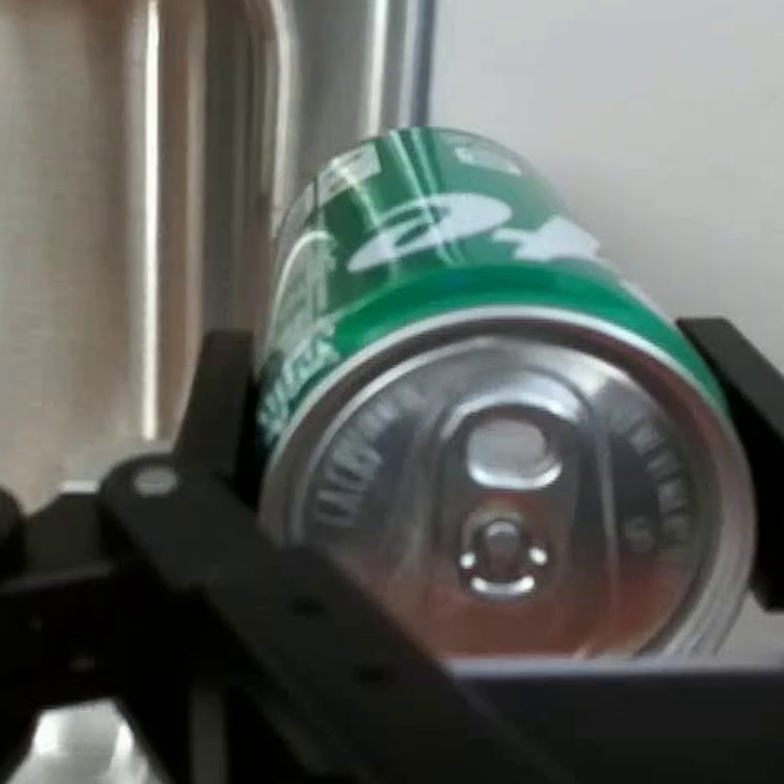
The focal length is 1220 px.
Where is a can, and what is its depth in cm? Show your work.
Position in the image: (505, 461)
Opposite edges: (260, 395), (719, 389)
Span in pixels = √((719 − 260)² + (395 − 389)²) = 459 px
True span ≈ 5.2 cm
Distance = focal length × true span / span in pixels = 1220 × 5.2 / 459 = 13.8 cm
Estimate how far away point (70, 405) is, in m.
0.385
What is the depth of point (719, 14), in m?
0.252
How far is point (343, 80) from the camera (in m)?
0.250
